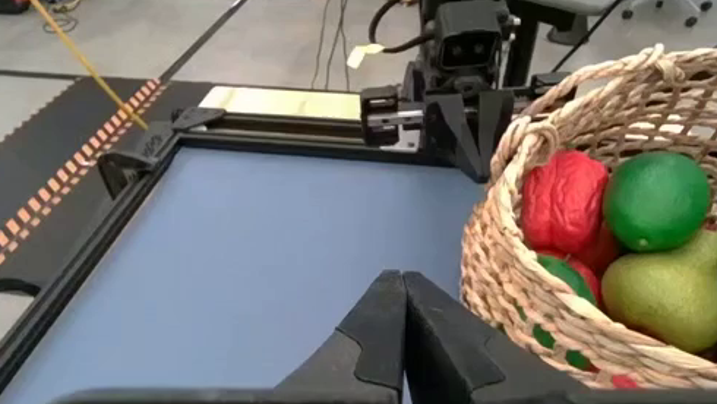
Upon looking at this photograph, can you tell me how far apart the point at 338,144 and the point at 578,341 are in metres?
0.448

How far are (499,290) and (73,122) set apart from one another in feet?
8.593

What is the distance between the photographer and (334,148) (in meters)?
0.642

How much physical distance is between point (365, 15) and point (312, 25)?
1.283 ft

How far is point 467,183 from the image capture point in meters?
0.602

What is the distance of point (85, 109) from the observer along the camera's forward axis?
2470mm

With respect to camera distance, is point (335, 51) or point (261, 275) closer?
point (261, 275)

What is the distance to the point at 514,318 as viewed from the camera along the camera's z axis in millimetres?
291

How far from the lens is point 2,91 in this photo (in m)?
2.647

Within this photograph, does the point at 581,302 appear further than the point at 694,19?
No

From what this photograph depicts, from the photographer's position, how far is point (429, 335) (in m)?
0.079

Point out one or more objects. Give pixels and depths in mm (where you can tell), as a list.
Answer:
- basket (530, 242)
- yellow-green pear (669, 293): 321 mm

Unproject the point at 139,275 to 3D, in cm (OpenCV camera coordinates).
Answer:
(-23.1, 7.8, 49.7)

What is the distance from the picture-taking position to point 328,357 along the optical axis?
67 millimetres

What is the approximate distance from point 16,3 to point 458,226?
165.76 inches

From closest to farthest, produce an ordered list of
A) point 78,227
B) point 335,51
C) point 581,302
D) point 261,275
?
point 581,302 → point 261,275 → point 78,227 → point 335,51

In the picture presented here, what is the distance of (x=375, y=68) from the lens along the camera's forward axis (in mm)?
2763

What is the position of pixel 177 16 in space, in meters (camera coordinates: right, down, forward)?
(-1.320, -1.350, 3.487)
